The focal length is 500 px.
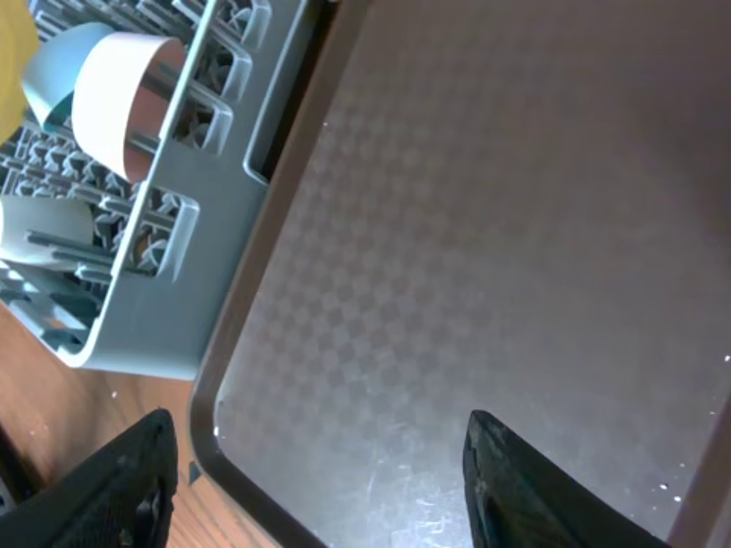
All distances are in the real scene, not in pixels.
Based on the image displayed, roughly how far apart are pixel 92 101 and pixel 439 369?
0.973 feet

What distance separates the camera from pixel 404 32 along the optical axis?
1.115 feet

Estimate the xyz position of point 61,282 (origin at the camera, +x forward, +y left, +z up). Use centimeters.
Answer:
(47.3, 31.0, -0.9)

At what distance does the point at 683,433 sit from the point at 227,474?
0.894ft

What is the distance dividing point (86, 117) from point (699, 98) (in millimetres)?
369

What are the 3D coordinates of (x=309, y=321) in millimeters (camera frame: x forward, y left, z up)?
(335, 38, -33)

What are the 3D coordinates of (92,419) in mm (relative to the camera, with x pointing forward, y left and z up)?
(448, 262, -140)

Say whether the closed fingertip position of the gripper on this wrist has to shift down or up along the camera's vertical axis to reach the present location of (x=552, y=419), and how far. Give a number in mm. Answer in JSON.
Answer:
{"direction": "down", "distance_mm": 36}

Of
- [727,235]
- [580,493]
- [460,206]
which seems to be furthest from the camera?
[460,206]

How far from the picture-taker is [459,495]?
0.870 ft

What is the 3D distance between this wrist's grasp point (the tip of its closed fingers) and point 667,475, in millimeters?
197

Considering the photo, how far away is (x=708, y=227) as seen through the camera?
0.23 meters

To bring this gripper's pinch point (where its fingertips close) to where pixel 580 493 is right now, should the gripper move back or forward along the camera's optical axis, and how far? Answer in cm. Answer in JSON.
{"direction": "back", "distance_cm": 2.5}

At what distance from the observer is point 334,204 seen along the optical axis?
0.34 metres

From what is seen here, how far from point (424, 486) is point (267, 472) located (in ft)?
0.38

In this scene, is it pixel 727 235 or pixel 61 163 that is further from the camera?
pixel 61 163

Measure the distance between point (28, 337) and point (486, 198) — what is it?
1.775 ft

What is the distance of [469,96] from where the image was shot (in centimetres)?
30.6

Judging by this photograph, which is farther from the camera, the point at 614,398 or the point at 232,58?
the point at 232,58

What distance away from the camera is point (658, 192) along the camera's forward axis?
0.809ft

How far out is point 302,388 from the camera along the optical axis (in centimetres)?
32.8

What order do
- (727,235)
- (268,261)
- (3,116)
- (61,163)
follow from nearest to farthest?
(727,235)
(268,261)
(3,116)
(61,163)

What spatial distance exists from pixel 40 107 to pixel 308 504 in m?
0.39

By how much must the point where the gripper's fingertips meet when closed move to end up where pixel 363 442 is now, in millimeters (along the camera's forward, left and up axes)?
(205, -8, -67)

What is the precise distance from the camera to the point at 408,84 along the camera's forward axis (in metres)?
0.33

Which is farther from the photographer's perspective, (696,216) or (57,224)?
(57,224)

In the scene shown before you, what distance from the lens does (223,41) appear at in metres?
0.32
